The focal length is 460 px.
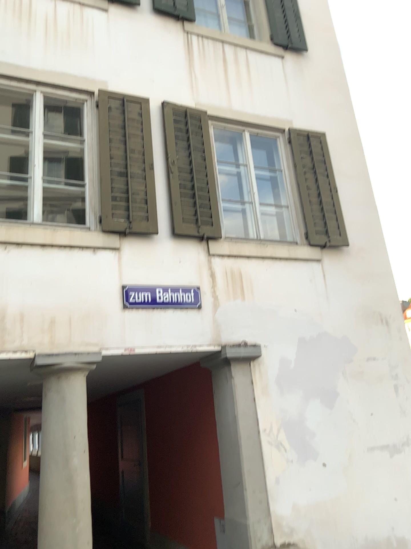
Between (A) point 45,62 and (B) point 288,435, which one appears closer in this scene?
(B) point 288,435

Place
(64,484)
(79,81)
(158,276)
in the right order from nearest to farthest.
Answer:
(64,484)
(158,276)
(79,81)

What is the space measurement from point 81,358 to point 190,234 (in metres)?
1.59

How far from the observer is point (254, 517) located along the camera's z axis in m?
3.84

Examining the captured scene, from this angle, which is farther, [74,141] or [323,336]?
[323,336]

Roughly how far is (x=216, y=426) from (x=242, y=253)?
176cm

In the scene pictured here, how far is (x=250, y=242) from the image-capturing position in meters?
4.84

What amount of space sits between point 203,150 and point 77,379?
2.68m

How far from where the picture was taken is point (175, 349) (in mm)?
4102

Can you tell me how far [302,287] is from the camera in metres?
4.89

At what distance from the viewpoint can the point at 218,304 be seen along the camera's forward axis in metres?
4.40

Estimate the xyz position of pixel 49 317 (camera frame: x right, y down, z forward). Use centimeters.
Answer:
(-127, 36, 370)

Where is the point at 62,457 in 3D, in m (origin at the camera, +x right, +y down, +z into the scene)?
(-1.08, 1.38, 3.44)

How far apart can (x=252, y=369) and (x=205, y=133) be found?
256 centimetres

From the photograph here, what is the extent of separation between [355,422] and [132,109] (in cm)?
389

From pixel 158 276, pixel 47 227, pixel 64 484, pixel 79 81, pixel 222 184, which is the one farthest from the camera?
pixel 222 184

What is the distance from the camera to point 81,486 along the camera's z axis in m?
3.41

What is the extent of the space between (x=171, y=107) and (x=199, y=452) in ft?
12.0

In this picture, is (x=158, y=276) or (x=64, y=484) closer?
(x=64, y=484)

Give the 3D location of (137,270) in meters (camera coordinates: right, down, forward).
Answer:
(-0.63, -0.03, 4.16)

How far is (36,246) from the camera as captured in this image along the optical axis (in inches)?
152

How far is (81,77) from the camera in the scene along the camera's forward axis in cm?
459

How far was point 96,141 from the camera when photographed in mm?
4410
